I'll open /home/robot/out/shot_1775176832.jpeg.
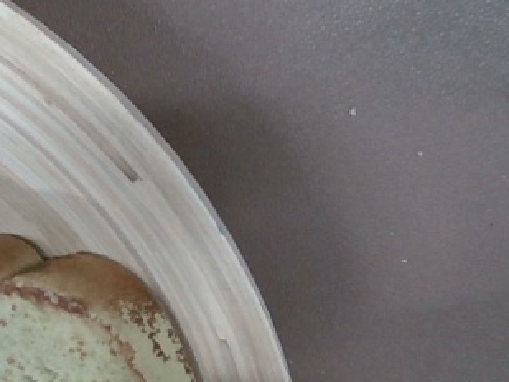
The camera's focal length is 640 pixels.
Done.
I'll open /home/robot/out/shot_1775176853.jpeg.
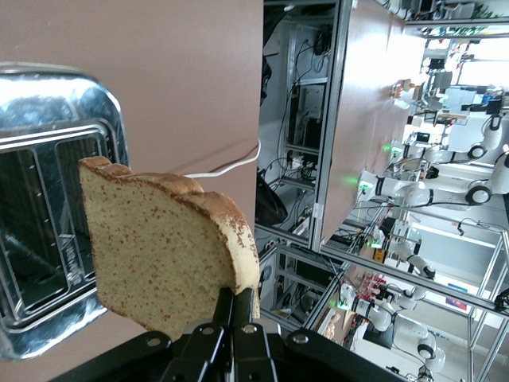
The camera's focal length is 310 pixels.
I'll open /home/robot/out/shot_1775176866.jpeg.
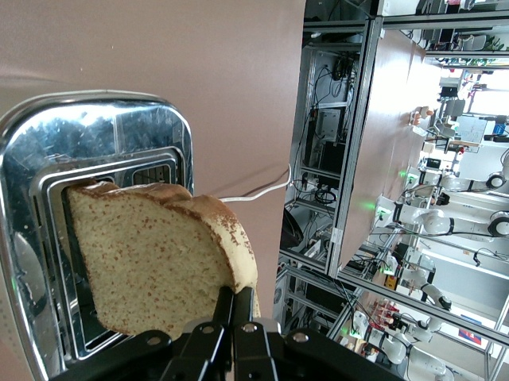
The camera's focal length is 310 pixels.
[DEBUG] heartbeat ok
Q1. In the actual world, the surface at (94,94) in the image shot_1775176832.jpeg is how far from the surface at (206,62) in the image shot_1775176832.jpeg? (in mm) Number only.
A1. 47

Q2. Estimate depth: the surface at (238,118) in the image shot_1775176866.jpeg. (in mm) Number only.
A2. 602

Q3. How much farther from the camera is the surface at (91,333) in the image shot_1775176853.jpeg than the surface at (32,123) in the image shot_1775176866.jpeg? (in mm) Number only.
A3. 366

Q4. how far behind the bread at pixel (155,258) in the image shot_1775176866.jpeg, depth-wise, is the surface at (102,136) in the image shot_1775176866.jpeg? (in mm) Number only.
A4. 28

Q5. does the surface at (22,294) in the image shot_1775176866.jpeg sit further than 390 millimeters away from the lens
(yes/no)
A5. no

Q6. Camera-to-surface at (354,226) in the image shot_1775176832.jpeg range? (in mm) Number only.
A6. 180

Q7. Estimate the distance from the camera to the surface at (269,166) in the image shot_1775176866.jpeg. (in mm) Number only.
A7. 742

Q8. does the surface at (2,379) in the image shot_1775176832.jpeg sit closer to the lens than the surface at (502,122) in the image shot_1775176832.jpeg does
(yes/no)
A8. yes

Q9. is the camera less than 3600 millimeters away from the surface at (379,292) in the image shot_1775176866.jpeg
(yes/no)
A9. yes

